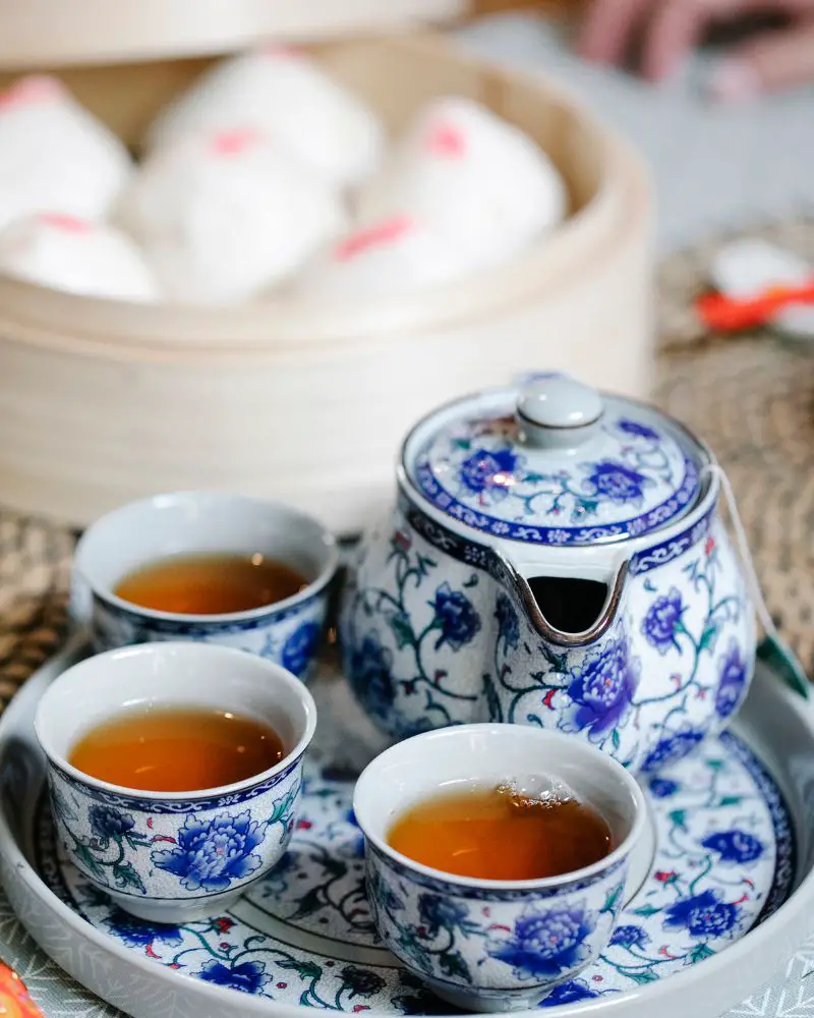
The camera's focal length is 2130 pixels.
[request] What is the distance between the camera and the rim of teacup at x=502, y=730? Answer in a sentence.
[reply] The estimated depth of the rim of teacup at x=502, y=730 from the camera is 50 cm.
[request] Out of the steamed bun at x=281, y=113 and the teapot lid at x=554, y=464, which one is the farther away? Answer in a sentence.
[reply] Depth comparison of the steamed bun at x=281, y=113 and the teapot lid at x=554, y=464: the farther is the steamed bun.
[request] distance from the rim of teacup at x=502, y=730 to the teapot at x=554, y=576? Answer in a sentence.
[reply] The rim of teacup at x=502, y=730 and the teapot at x=554, y=576 sit about 4 cm from each other.
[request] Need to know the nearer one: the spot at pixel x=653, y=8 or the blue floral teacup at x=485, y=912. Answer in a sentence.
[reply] Out of the spot at pixel x=653, y=8 and the blue floral teacup at x=485, y=912, closest to the camera is the blue floral teacup at x=485, y=912.
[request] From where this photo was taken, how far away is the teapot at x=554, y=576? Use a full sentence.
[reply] The camera's distance to the teapot at x=554, y=576 comes out to 50 cm.
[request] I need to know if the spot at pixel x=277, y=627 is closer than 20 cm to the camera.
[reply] No
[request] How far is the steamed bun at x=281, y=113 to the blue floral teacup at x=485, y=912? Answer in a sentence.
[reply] The real-world distance between the steamed bun at x=281, y=113 and the blue floral teacup at x=485, y=912 is approximately 48 cm.
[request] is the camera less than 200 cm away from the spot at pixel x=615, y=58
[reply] Yes
